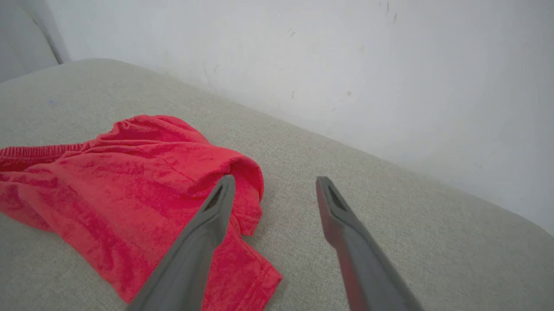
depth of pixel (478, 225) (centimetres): 28.9
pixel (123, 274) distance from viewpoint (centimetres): 17.0
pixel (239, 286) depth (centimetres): 17.0
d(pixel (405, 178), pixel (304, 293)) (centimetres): 25.8
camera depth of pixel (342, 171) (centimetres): 32.4
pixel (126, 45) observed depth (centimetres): 67.2
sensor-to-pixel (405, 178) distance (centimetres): 34.2
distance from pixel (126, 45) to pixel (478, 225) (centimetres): 99.1
